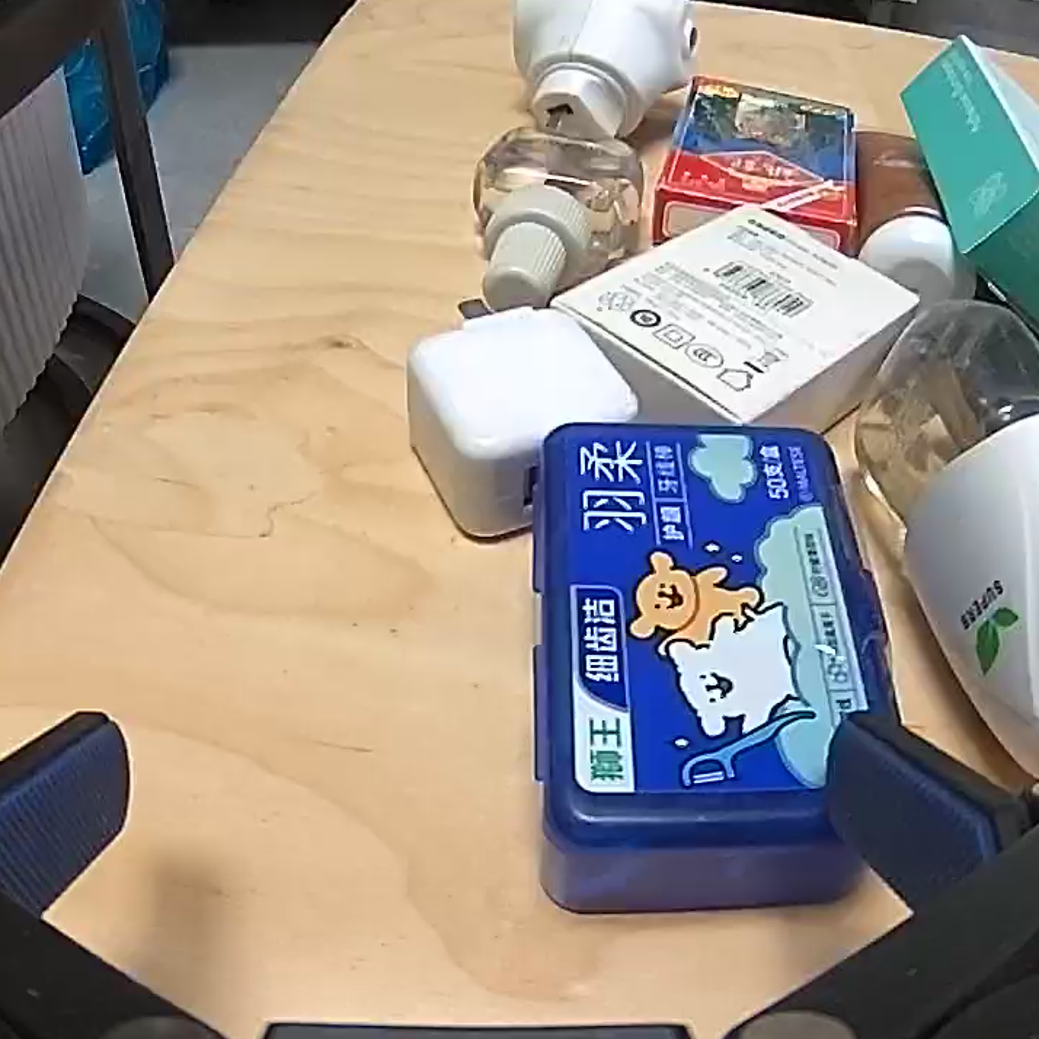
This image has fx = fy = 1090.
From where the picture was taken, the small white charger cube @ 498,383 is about 23.4 centimetres away.
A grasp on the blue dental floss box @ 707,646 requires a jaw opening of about 6.0 centimetres.
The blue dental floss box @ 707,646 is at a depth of 17.7 centimetres.
